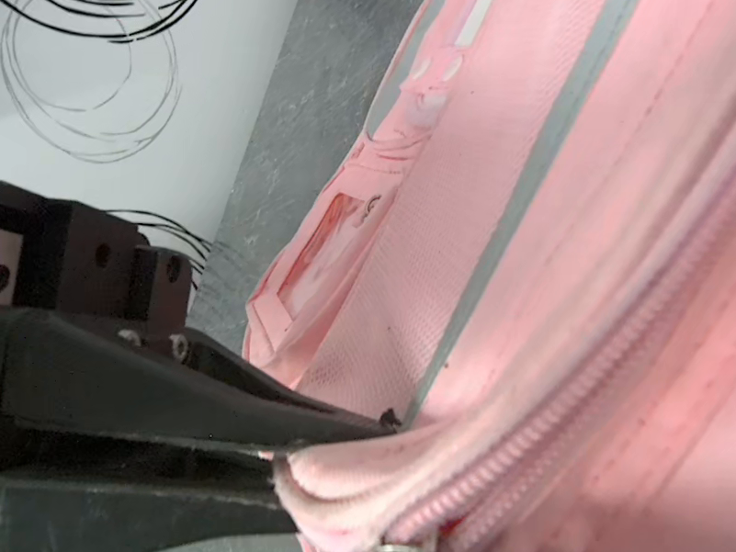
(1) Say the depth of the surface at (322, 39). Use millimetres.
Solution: 684 millimetres
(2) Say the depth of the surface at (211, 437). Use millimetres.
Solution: 125 millimetres
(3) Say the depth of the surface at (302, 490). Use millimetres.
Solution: 116 millimetres
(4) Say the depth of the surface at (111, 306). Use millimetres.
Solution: 168 millimetres
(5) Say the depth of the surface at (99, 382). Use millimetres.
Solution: 125 millimetres
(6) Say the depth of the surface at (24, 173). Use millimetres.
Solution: 694 millimetres
